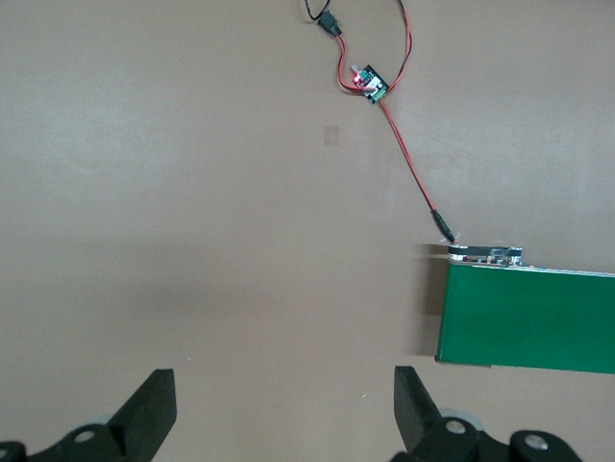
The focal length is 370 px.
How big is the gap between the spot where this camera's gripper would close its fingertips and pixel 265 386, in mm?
512

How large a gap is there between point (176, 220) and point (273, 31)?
0.329 meters

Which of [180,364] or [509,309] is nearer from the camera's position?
[509,309]

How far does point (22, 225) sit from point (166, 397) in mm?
618

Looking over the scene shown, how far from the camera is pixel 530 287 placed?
0.540 metres

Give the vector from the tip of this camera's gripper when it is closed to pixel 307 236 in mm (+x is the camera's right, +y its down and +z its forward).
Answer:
(6, -60, 437)

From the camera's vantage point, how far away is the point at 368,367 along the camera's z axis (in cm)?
62.9

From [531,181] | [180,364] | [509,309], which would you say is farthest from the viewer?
[180,364]

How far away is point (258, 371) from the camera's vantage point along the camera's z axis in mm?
630

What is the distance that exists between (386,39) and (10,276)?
71.2 cm

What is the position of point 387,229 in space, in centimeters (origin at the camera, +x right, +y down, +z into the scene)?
(12.4, -0.9, 59.9)

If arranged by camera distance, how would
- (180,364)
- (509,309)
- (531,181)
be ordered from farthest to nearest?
(180,364) → (531,181) → (509,309)

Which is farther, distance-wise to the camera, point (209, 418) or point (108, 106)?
point (209, 418)

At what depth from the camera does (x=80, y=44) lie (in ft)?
1.849

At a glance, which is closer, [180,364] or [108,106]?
[108,106]

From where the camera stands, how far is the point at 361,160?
58.5 cm

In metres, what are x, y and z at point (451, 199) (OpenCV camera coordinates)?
(0.224, -0.056, 0.592)

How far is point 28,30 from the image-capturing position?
0.561m

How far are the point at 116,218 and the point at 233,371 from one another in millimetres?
316

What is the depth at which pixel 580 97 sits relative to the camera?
1.874ft

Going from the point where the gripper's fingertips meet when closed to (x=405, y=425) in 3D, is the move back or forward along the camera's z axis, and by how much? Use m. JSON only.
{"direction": "back", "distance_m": 0.032}

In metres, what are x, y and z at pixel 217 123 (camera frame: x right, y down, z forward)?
(-0.145, -0.173, 0.578)

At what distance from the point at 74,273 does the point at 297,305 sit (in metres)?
0.371

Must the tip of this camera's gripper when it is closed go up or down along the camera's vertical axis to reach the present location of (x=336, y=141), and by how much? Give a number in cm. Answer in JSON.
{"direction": "up", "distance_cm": 20.7}

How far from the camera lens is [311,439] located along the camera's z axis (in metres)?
0.645

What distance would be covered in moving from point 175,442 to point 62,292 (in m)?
0.320

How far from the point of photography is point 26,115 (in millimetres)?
576
